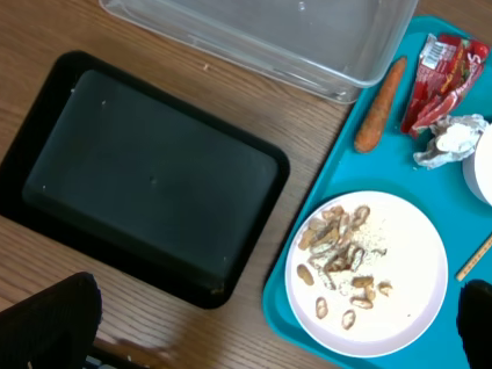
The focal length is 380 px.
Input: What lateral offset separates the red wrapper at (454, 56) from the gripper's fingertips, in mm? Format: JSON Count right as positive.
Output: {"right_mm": 202}
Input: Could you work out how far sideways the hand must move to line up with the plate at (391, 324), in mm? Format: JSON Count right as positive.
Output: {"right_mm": 129}
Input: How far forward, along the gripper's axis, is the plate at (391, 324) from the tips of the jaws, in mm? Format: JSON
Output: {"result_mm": 238}
